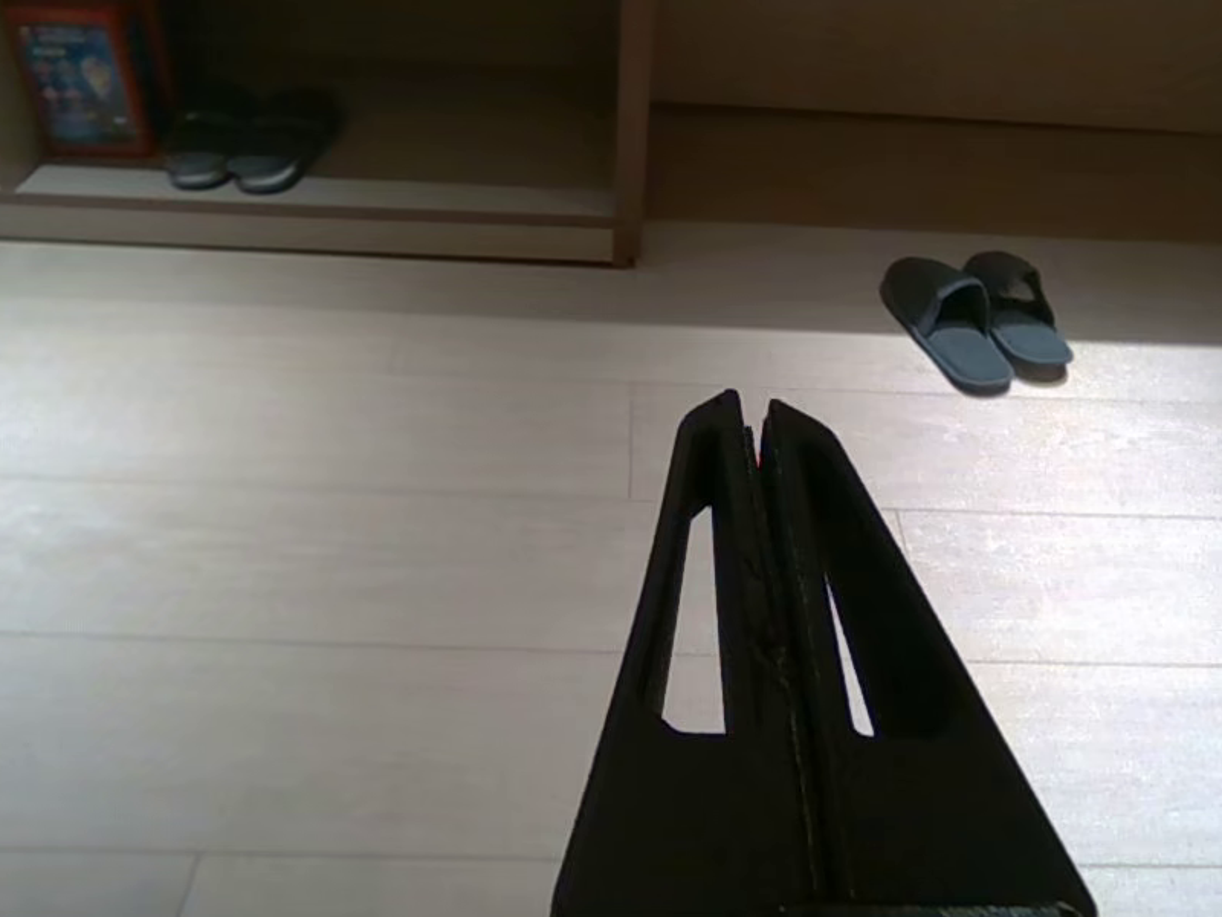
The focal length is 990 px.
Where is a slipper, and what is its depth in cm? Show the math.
Pixel: (935, 298)
Endpoints: (922, 349), (986, 294)
Size in the image = sqrt((986 - 922)^2 + (349 - 294)^2) = 84 px
Physical size: about 11.2 cm
Depth = focal length * physical size / size in the image = 990 * 11.2 / 84 = 132.0 cm
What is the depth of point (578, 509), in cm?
102.6
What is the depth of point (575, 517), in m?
1.018
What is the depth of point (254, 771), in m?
0.788
